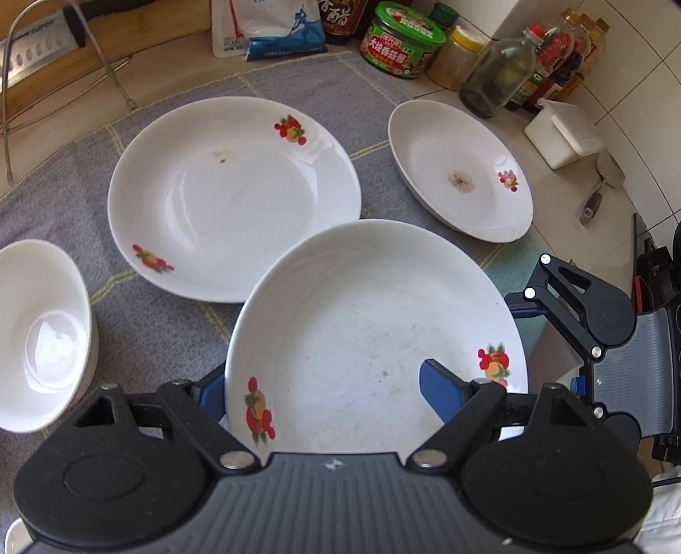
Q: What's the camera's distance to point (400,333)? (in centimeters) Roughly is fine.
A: 17
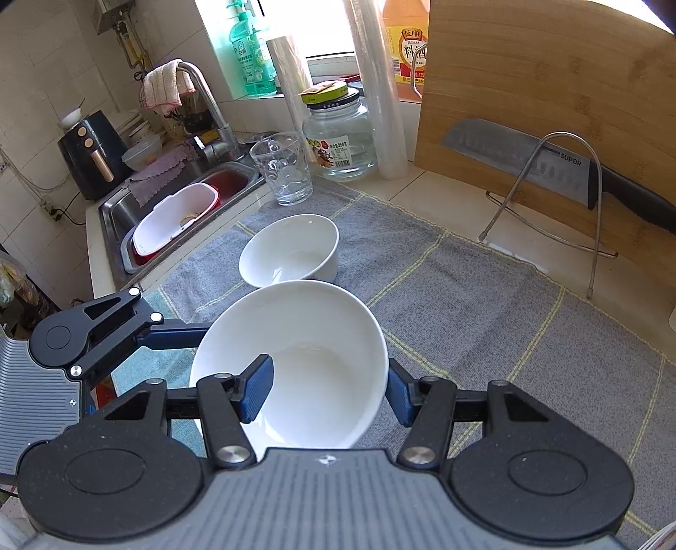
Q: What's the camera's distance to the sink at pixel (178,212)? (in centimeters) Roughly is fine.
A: 65
